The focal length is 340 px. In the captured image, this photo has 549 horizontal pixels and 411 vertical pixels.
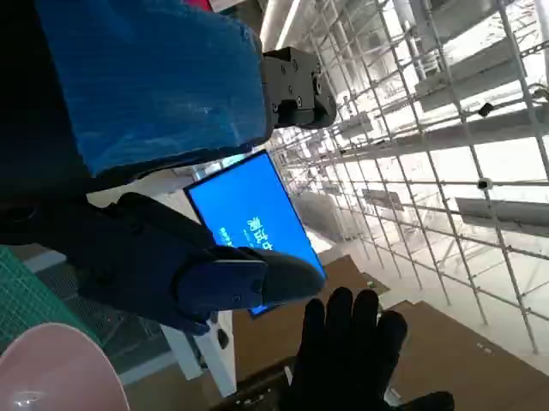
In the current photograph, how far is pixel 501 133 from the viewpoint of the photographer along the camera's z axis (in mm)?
2525

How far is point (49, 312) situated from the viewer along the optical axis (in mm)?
466

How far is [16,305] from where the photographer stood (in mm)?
409

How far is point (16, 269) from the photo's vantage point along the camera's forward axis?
1.433ft

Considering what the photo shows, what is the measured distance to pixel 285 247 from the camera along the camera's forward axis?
132.6 centimetres
